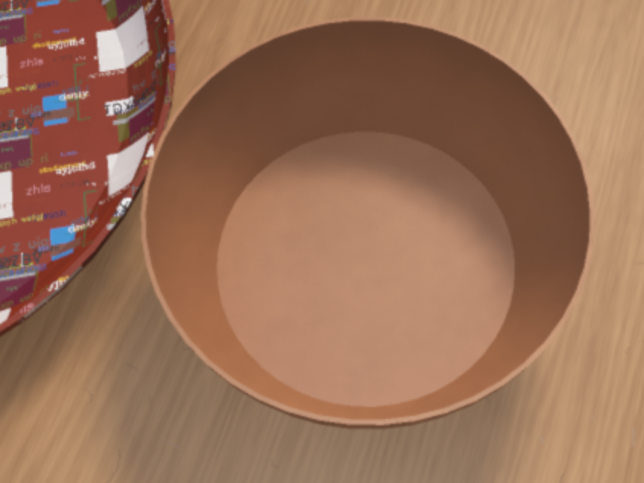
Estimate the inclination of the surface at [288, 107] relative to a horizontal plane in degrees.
67

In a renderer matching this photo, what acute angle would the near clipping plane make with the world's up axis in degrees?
66

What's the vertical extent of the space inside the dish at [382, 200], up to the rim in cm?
4.8

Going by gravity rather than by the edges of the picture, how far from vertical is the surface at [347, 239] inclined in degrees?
90

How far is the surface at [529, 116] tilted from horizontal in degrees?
78

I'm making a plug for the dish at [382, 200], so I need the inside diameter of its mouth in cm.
13.9

